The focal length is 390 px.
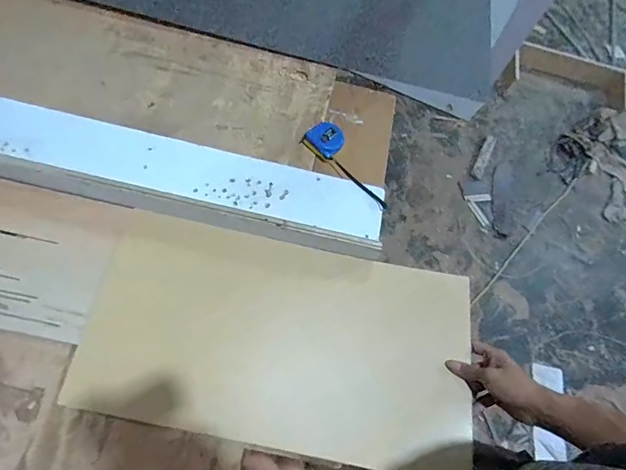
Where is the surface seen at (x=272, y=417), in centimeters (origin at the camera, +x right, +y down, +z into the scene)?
(-7.0, 31.8, 68.6)

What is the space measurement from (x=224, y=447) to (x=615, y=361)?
1.691 metres

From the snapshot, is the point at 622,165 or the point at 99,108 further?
the point at 622,165

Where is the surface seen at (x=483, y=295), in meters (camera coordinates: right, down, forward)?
(0.687, 0.242, 1.592)

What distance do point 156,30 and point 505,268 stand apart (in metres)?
1.550

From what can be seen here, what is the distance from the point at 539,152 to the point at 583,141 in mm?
255

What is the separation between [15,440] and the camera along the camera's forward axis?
20.59 inches

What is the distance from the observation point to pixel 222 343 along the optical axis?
2.306ft

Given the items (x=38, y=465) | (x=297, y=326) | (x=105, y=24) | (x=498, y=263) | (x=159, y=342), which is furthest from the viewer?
(x=498, y=263)

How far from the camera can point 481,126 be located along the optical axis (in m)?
2.001

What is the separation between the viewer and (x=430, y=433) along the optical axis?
64.0 centimetres

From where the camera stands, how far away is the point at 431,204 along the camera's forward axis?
1.781 m

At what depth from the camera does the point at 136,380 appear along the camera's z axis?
24.37 inches

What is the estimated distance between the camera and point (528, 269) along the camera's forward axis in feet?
5.677

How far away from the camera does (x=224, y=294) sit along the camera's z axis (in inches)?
28.21

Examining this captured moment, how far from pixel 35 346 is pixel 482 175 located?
183.4cm

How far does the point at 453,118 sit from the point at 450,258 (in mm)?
753

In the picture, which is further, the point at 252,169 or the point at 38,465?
the point at 252,169

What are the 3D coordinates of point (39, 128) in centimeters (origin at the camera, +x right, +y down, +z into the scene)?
(-47.1, -18.3, 67.9)

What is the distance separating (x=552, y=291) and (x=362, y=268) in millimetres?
1385

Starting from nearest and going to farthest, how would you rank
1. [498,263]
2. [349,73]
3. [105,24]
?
[105,24]
[498,263]
[349,73]

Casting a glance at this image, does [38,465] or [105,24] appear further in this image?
[105,24]

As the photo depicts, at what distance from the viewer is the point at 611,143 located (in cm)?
205.5
